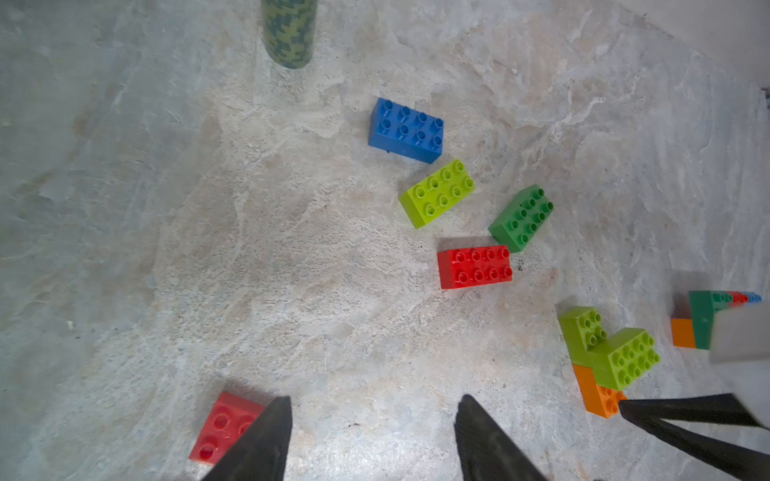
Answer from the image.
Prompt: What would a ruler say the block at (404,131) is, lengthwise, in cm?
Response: 6.5 centimetres

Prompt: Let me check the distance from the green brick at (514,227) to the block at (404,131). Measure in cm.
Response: 13.0 centimetres

